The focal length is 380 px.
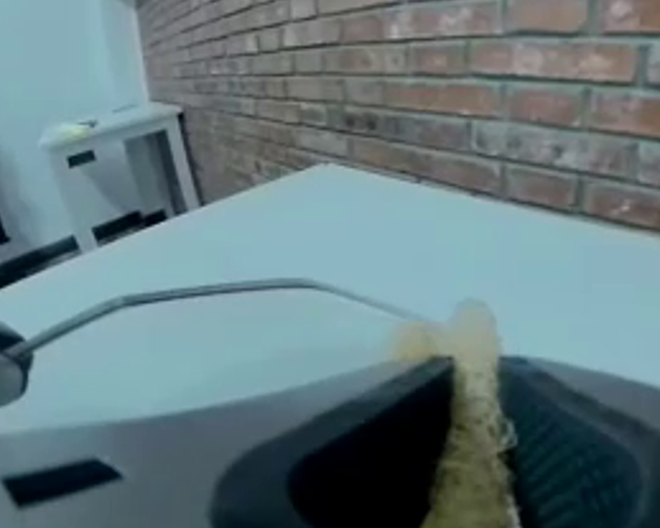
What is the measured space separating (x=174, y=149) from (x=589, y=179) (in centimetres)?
166.9

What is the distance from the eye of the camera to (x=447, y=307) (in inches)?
11.04

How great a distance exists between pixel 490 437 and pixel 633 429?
52 mm

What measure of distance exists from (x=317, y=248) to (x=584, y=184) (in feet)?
1.086

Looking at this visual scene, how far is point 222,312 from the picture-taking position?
1.098 feet

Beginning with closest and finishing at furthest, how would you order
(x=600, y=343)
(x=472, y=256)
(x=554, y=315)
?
(x=600, y=343) → (x=554, y=315) → (x=472, y=256)

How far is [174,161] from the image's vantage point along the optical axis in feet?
5.618

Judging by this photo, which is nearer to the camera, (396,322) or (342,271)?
(396,322)

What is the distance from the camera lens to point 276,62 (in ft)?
2.858

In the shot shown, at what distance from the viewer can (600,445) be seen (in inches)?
2.45

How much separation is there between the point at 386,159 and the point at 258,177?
60.3 cm

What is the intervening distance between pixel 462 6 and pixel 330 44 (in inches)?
12.87

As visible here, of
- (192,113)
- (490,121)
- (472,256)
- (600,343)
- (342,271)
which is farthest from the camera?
(192,113)

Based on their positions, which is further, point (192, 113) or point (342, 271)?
point (192, 113)

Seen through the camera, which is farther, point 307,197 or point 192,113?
point 192,113

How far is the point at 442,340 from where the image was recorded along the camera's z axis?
0.415 feet

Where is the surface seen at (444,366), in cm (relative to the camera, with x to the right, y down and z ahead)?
(3.2, 3.1, 11.3)

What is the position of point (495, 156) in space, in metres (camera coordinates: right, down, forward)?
(0.227, -0.147, 0.492)

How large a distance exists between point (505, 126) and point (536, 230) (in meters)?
0.196

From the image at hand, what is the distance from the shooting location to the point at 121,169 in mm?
2288

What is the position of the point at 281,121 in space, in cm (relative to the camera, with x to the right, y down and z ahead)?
(-13.3, -34.3, 95.0)

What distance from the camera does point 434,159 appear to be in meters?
0.590

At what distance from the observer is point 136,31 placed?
6.483 ft
